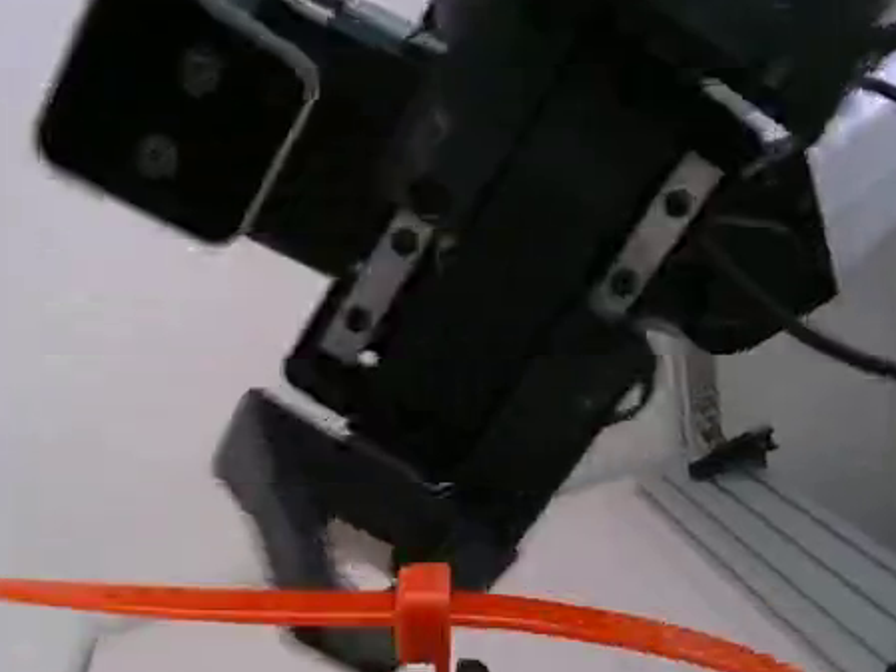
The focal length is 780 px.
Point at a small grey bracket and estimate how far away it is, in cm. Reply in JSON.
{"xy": [683, 198], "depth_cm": 16.4}
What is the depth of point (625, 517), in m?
0.914
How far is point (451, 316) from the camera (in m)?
0.164
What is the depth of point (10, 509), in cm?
84.2
